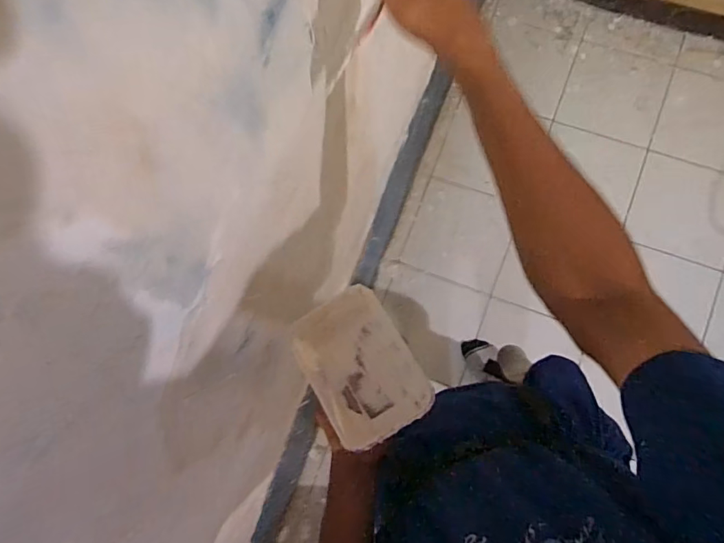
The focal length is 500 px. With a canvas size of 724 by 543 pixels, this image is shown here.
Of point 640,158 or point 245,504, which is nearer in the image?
point 245,504

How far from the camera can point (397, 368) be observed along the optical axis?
2.005 feet

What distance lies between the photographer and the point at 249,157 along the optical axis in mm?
430

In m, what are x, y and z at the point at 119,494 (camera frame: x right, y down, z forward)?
(-0.206, 0.189, 0.421)

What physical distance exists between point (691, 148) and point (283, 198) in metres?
1.482

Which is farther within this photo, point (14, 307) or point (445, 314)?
point (445, 314)

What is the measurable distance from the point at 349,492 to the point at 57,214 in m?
0.472

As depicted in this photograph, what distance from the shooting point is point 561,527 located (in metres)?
0.519

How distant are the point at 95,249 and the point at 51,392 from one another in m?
0.087

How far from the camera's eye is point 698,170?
1.496 m

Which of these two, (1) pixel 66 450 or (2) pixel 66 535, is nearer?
(1) pixel 66 450

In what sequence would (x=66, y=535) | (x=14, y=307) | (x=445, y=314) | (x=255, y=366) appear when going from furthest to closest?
(x=445, y=314), (x=255, y=366), (x=66, y=535), (x=14, y=307)

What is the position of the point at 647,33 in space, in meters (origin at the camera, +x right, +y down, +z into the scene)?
(0.900, -0.752, 1.567)

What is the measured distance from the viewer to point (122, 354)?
1.147 feet

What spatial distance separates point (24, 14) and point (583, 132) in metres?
1.735

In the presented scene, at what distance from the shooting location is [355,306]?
0.615 metres

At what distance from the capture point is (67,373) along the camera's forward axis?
0.296m

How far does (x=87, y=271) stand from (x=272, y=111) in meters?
0.228

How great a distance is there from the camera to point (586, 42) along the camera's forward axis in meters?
1.613

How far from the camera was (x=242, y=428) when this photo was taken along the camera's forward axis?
2.374 feet

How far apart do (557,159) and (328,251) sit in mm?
475

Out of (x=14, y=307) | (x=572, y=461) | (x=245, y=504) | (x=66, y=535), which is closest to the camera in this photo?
(x=14, y=307)

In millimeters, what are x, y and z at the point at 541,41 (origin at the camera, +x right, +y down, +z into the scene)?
(595, -763, 1646)
